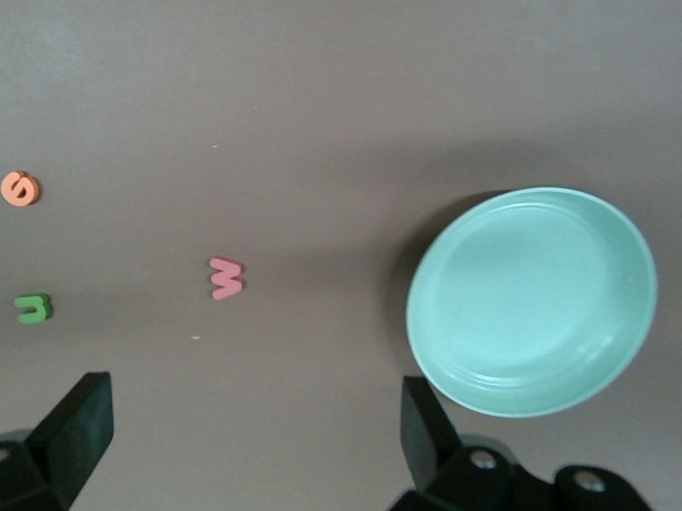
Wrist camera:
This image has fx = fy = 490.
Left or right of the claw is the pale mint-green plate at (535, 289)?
right
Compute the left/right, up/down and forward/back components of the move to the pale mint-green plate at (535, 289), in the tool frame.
21.4 cm to the right; 3.6 cm down; 23.8 cm forward
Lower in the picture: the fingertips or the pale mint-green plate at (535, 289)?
the fingertips
